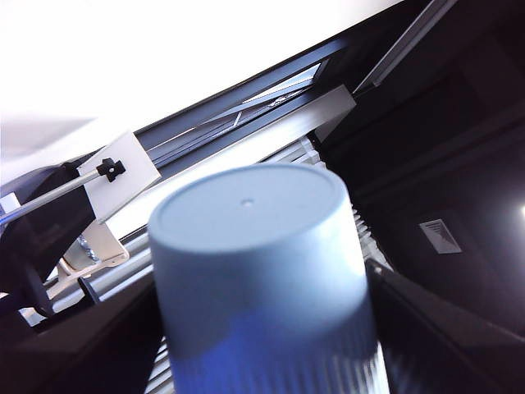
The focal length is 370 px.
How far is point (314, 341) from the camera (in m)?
0.094
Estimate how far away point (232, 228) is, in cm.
9.5
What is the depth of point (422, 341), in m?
0.095
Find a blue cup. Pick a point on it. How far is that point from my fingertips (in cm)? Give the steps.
Where the fingertips would meet: at (268, 272), depth ≈ 13.3 cm
Blue cup: at (254, 263), depth ≈ 8.9 cm
Forward = object depth - fingertip depth = 8.9 - 13.3 = -4.4 cm
Right of the fingertips ≈ -0.3 cm
Down from the fingertips ≈ -1.1 cm
Distance = √(forward² + right² + down²) = √((-4.4)² + (-0.3)² + (-1.1)²) = 4.5 cm
